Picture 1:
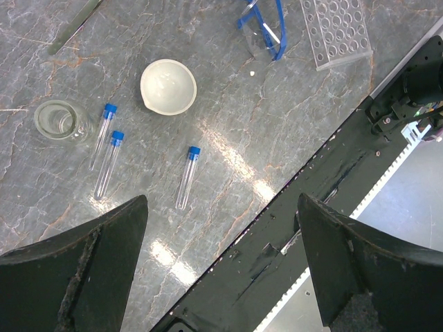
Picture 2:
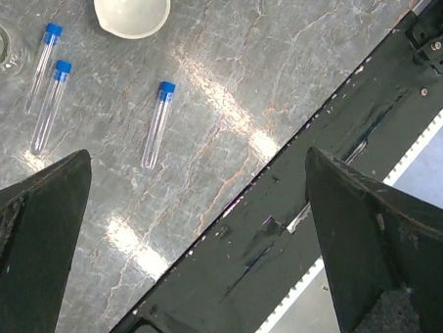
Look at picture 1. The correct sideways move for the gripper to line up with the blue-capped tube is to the left.
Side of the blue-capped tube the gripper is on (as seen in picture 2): right
